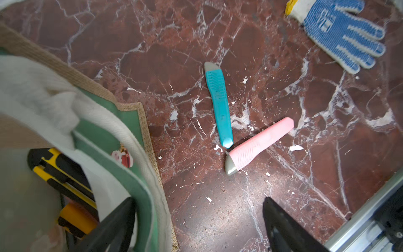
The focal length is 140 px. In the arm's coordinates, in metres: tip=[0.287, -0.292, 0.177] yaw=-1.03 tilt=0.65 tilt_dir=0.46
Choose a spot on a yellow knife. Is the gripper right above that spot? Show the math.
Yellow knife: pixel (63, 172)
Going straight down, the gripper lands at: (195, 171)
Error right in the picture: about -0.193 m
Error up in the picture: about 0.006 m
Picture right, in the arm's axes = (cos(yaw), sin(yaw)) = (cos(-1.03), sin(-1.03)) = (0.515, -0.857)
Picture up, in the arm's axes = (-sin(yaw), cos(yaw)) = (0.857, 0.515)
Move = error right * picture right + error up * picture up = -0.193 * (0.515, -0.857) + 0.006 * (0.857, 0.515) = (-0.094, 0.168) m
New position = tip + move = (0.287, -0.292) + (-0.094, 0.168) = (0.193, -0.124) m
Distance to move = sqrt((-0.094)^2 + 0.168^2) = 0.193 m
Lined up (within 0.02 m)? 0.193 >= 0.02, so no
